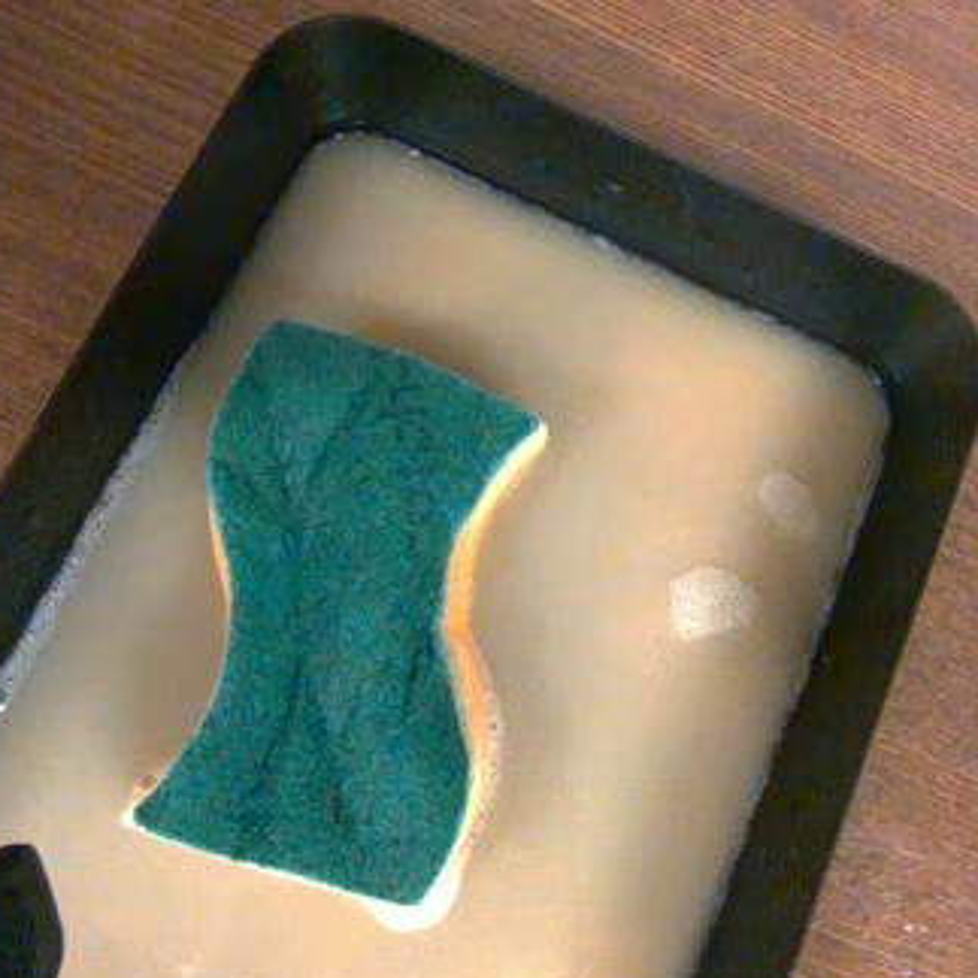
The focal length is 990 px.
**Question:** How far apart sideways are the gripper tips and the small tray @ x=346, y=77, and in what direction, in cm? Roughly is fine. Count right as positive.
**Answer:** -5

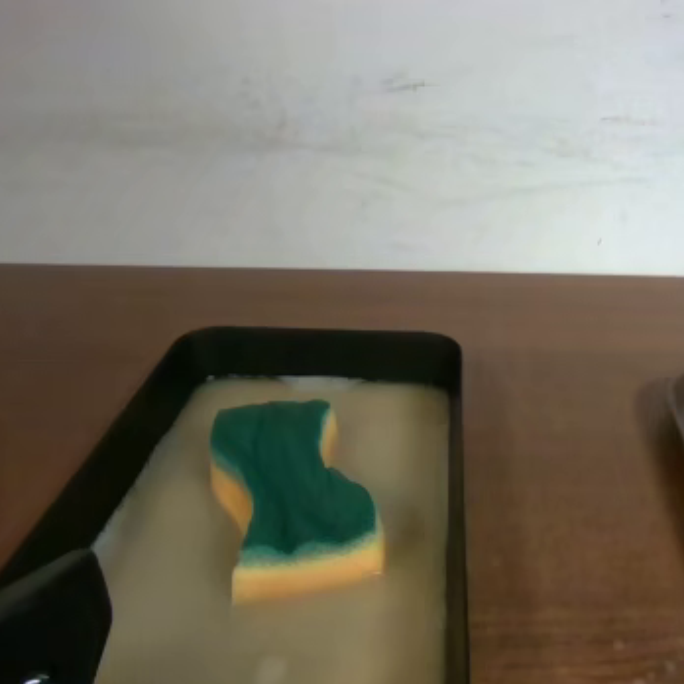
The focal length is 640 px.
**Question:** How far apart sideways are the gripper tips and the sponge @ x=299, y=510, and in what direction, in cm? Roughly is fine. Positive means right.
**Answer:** -6

